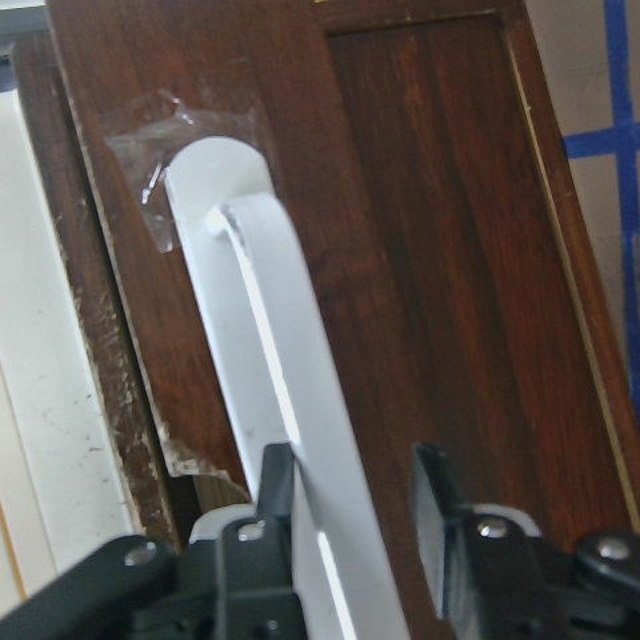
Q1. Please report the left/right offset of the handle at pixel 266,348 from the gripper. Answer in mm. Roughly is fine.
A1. left by 21 mm

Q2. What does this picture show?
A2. A black two-fingered gripper is reaching toward a white handle on a dark brown wooden door, with clear tape around the handle's top end.

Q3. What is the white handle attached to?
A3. A brown wooden door

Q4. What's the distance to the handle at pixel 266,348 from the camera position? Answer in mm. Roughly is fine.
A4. 145 mm

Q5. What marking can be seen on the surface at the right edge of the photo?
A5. Strips of blue tape cross each other on it.

